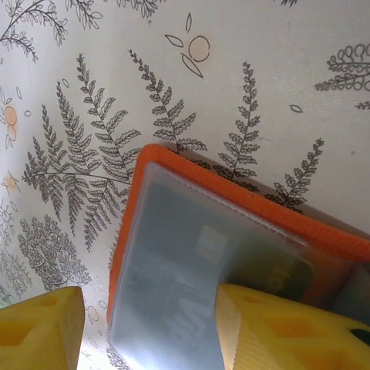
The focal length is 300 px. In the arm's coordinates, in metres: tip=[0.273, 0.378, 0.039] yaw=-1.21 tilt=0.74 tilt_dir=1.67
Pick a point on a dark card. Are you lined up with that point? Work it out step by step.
Dark card: at (207, 285)
Spot straight below the gripper: (179, 277)
Gap right in the image ≈ 0.010 m
Gap up in the image ≈ 0.002 m
Image right, in the arm's axes = (cos(yaw), sin(yaw)) = (cos(-1.21), sin(-1.21)) = (0.353, -0.936)
Image up, in the arm's axes = (-sin(yaw), cos(yaw)) = (0.936, 0.353)
Move = gap right * image right + gap up * image up = 0.010 * (0.353, -0.936) + 0.002 * (0.936, 0.353) = (0.005, -0.009) m
Goal = tip + move = (0.273, 0.378) + (0.005, -0.009) = (0.278, 0.369) m
Distance to move = sqrt(0.005^2 + (-0.009)^2) = 0.010 m
Lined up (within 0.02 m)? 0.010 < 0.02, so yes
